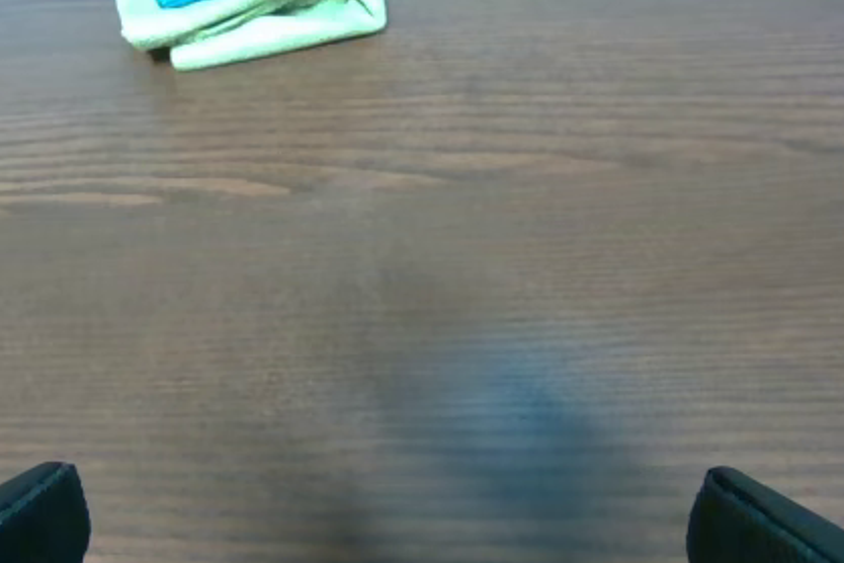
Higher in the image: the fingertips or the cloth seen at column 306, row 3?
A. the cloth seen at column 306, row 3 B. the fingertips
A
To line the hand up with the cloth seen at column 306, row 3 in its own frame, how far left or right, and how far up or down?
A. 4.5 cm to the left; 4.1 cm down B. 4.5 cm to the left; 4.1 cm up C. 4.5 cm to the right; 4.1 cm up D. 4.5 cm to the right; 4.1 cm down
B
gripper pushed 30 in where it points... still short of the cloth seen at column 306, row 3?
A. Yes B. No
B
